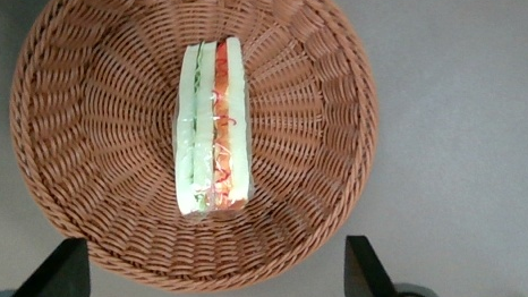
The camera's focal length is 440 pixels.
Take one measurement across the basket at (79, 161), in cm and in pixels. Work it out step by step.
Physical size ~ 29.0 cm
Edges: (29, 32), (358, 197)
Apparent size = sqrt((358 - 29)**2 + (197 - 32)**2) = 368 px
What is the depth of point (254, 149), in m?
0.39
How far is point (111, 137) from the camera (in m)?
0.39
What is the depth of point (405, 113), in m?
0.41
